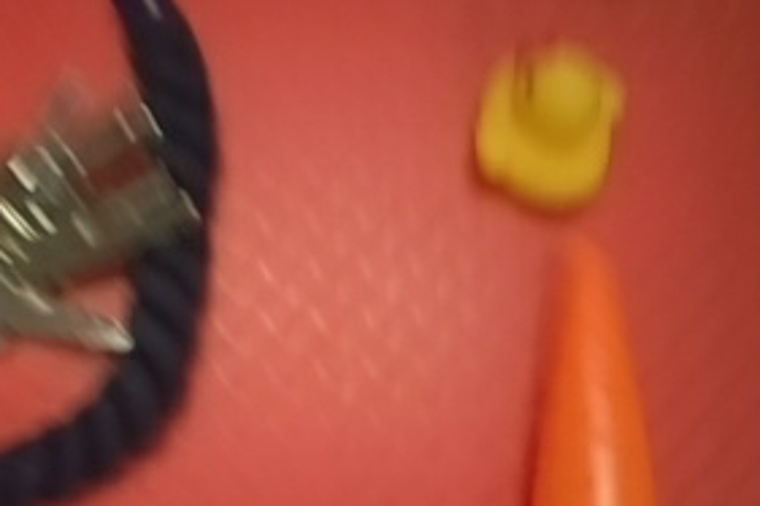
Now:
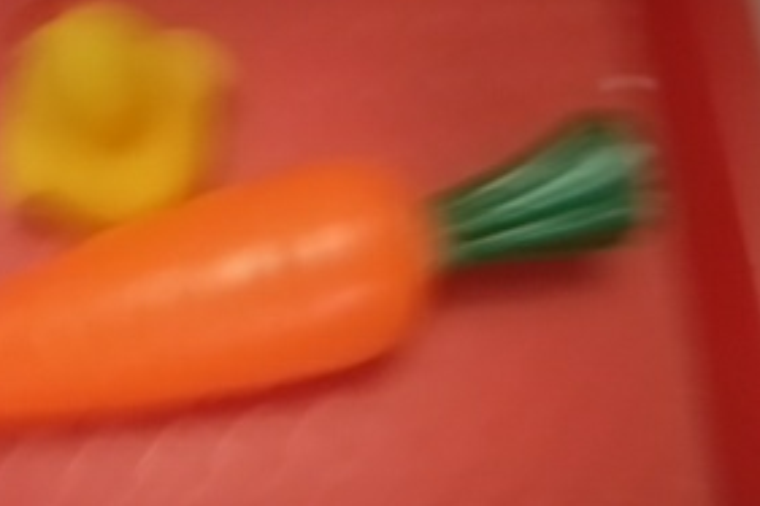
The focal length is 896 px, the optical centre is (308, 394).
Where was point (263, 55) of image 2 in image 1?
[626, 70]
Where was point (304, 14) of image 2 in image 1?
[654, 44]
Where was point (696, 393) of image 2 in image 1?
out of view
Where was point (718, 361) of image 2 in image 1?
out of view
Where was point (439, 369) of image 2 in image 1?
[730, 297]
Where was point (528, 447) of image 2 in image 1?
out of view
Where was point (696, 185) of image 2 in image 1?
out of view
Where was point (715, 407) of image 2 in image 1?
out of view
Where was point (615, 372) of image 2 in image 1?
out of view
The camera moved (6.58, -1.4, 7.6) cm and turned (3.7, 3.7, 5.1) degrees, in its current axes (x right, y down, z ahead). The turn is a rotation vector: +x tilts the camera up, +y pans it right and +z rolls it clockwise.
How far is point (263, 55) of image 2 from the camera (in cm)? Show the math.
Match in image 1: (626, 70)
Lens distortion: small
Without the rotation = (626, 70) rotated by (-3.7, -3.7, -5.1) degrees = (530, 116)
Disparity in x = 530 − 263 = 267 px
Pixels from centre = 530 − 308 = 222 px
Depth = (focal length × move right − pixels from centre × move ahead) ÷ disparity = (896 × 6.58 − 222 × 7.6) ÷ 267 = (5895.68 − 1687.2) ÷ 267 = 4208.48 ÷ 267 = 15.8 cm
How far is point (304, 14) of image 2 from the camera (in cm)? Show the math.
Match in image 1: (654, 44)
Lens distortion: too large to triangulate
Estimated depth ≈ 15.5 cm
